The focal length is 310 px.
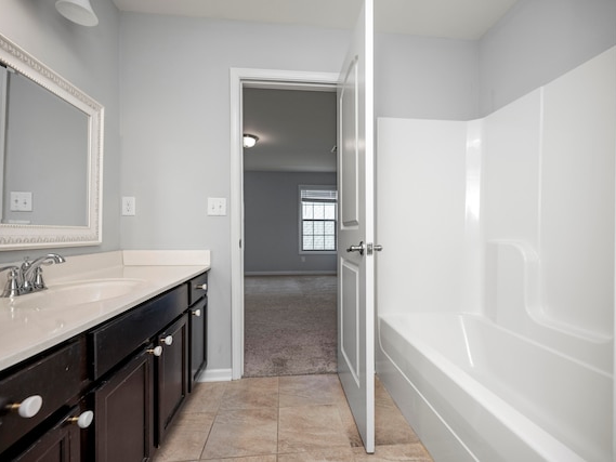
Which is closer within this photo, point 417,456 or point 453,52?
point 417,456

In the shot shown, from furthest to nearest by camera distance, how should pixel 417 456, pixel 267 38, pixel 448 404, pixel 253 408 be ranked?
pixel 267 38 > pixel 253 408 > pixel 417 456 > pixel 448 404

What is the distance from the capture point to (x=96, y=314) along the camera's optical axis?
82 centimetres

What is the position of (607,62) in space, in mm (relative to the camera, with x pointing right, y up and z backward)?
(1238, 697, -1230)

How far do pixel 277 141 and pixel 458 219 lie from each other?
11.3ft

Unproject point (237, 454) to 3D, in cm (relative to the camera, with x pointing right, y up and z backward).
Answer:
(-31, -99, -135)

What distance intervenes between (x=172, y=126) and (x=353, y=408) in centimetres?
199

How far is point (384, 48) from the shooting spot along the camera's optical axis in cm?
212

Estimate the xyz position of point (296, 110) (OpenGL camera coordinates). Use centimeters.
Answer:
(-13, 141, -359)

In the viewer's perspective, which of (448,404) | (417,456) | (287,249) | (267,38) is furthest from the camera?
(287,249)

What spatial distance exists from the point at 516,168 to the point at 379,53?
1187 millimetres

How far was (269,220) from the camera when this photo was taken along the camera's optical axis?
24.0 ft

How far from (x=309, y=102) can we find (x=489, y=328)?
2.74 metres

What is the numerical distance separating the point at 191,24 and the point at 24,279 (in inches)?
69.6

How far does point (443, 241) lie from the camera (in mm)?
2037

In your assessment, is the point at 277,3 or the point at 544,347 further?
the point at 277,3

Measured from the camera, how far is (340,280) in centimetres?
193

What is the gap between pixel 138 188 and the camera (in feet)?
6.49

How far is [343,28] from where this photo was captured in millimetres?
2049

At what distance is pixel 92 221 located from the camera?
1.67m

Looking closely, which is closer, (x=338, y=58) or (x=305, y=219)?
(x=338, y=58)

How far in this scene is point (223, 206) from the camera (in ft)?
6.59

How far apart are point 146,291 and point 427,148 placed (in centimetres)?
181
